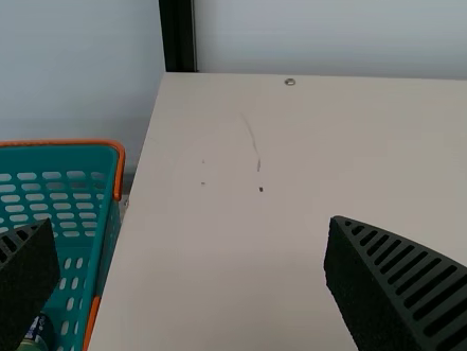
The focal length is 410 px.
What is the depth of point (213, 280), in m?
0.341
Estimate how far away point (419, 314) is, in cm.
8.6
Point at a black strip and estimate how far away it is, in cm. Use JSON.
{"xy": [177, 5], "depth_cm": 49.1}
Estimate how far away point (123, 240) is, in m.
0.368
